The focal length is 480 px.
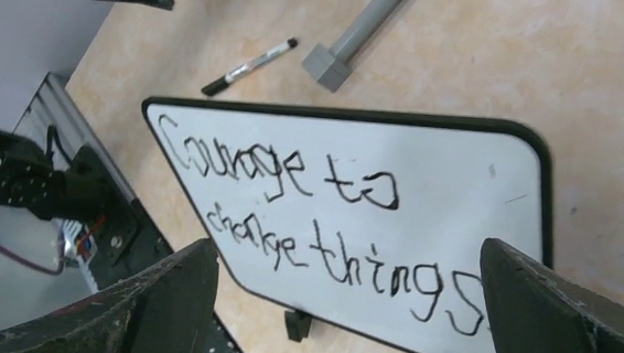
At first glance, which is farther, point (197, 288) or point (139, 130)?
point (139, 130)

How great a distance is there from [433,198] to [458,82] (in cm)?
20.3

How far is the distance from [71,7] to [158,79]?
27.1cm

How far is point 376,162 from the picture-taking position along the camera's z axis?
258 millimetres

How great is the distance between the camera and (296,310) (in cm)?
43.2

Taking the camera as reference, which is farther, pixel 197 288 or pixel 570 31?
pixel 570 31

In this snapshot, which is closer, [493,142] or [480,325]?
[493,142]

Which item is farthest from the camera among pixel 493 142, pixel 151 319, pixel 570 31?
pixel 570 31

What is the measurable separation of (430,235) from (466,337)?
0.089 m

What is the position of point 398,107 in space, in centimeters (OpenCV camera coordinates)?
(8.2, -6.5, 44.5)

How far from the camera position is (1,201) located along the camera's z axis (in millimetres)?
565

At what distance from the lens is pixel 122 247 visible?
2.062 feet

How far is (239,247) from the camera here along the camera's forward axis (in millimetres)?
424

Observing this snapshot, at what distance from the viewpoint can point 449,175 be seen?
9.13 inches

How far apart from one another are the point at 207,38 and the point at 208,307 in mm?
553

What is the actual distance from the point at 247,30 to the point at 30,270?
0.491 m

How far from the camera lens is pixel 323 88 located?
50.2 centimetres

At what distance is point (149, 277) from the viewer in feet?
0.346

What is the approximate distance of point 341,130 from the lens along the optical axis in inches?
10.23

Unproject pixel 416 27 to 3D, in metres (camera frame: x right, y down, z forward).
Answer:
(0.101, -0.144, 0.452)

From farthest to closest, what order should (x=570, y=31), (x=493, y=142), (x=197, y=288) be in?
1. (x=570, y=31)
2. (x=493, y=142)
3. (x=197, y=288)

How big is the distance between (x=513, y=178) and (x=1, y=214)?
34.32 inches

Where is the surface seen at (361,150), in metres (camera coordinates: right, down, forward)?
(0.027, -0.014, 0.259)
